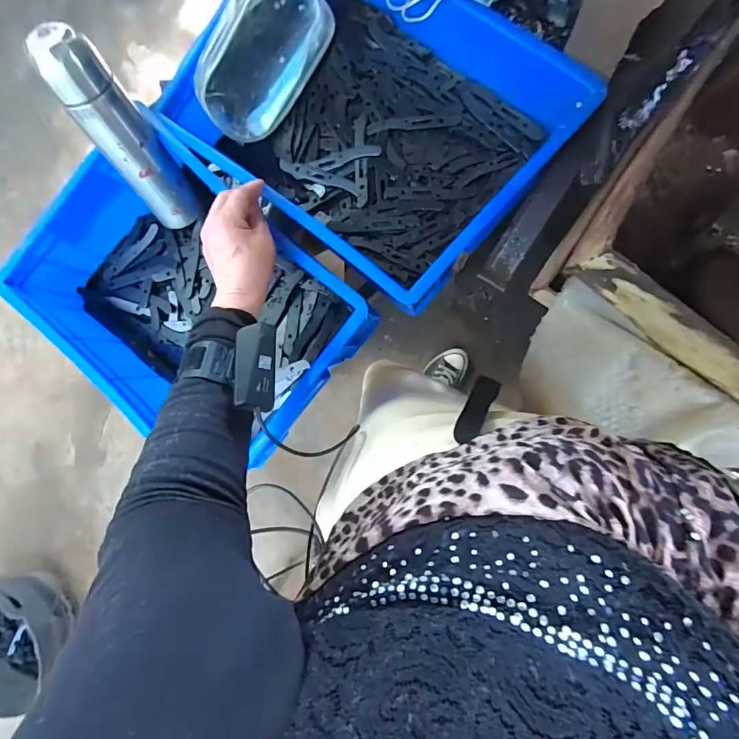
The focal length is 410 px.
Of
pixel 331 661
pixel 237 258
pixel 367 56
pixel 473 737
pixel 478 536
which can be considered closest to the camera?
pixel 473 737

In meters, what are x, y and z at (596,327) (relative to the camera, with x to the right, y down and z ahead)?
(0.243, -0.048, 0.452)

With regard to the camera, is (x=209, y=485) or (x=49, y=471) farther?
(x=49, y=471)

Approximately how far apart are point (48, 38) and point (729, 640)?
622 mm

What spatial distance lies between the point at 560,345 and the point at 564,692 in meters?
0.411

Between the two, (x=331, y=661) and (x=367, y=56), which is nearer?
(x=331, y=661)

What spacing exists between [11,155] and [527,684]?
6.456ft

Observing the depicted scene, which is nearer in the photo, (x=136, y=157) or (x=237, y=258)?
(x=237, y=258)

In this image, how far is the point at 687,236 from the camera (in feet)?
1.631

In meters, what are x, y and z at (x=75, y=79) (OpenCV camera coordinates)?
(-0.294, -0.291, 0.390)

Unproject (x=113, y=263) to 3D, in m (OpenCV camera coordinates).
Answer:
(-0.390, -0.164, 0.610)

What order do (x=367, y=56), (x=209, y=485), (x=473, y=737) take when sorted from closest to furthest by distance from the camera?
(x=473, y=737)
(x=209, y=485)
(x=367, y=56)

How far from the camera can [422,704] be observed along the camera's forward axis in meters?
0.122

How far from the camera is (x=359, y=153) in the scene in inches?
21.10

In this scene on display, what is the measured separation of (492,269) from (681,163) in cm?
26.1

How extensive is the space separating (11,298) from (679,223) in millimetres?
836

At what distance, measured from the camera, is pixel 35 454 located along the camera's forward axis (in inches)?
56.97

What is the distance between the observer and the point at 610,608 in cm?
15.4

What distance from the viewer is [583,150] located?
1.513 ft

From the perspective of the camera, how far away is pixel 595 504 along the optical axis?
0.170m

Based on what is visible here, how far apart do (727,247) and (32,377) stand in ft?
6.231

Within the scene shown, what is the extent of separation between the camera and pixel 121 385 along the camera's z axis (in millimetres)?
508

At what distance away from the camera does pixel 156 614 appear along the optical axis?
173 millimetres
